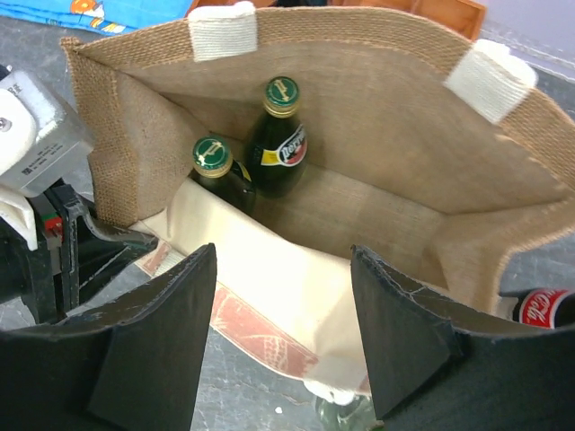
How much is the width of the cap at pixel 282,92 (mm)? Approx. 24 mm
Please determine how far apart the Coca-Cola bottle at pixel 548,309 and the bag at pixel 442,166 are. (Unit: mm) Approx. 144 mm
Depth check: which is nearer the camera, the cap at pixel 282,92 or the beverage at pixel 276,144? The cap
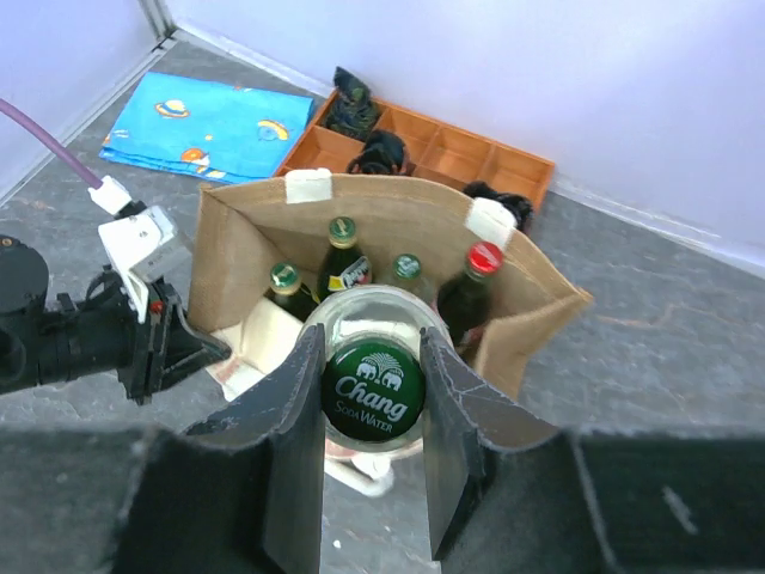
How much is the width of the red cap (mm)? Approx. 27 mm
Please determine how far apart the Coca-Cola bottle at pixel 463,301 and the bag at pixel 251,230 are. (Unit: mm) Approx. 204 mm
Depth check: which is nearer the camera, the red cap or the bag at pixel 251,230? The red cap
